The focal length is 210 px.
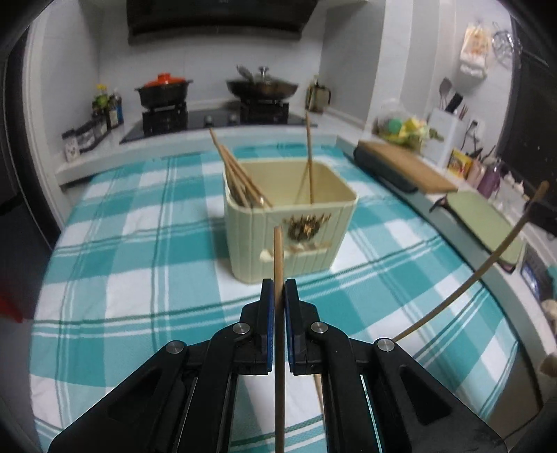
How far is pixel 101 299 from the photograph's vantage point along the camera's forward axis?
0.731ft

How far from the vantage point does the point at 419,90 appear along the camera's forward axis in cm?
66.1

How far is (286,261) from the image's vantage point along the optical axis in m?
0.274

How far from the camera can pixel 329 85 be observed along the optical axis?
98.4 cm

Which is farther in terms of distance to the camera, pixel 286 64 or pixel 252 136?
pixel 286 64

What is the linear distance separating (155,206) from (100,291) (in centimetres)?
21.6

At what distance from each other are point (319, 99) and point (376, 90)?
15.14 inches

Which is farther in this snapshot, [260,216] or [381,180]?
[381,180]

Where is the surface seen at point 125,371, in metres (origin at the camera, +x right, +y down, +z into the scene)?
(-0.177, 0.164, 0.162)

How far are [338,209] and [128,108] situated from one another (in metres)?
1.184

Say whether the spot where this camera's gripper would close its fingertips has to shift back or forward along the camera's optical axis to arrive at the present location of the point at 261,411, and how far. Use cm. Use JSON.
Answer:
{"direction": "forward", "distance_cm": 3.2}

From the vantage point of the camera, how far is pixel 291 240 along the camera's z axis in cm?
24.8

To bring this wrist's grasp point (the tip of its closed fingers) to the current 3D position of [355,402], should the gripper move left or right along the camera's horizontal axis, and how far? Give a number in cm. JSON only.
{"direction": "right", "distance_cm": 2.2}

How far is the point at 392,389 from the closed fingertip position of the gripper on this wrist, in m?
0.093

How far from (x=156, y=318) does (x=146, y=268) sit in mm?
88

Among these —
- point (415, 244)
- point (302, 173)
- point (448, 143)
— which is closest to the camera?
point (302, 173)

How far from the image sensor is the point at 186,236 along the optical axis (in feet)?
1.121

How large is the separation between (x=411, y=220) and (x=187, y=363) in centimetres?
53.4

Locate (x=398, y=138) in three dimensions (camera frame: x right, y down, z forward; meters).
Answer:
(0.505, -0.385, 0.735)

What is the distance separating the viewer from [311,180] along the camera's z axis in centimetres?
33.0

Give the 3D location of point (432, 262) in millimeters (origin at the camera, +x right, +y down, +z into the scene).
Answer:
(313, 64, 348)

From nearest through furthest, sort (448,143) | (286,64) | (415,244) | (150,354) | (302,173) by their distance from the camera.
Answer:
(150,354), (302,173), (415,244), (448,143), (286,64)

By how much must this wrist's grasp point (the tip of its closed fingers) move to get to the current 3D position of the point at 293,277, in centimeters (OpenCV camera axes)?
(2.4, 3.2, 17.2)

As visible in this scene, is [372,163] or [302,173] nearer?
[302,173]

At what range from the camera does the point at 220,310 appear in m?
0.252

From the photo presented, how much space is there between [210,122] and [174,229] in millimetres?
500

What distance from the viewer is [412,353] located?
0.215m
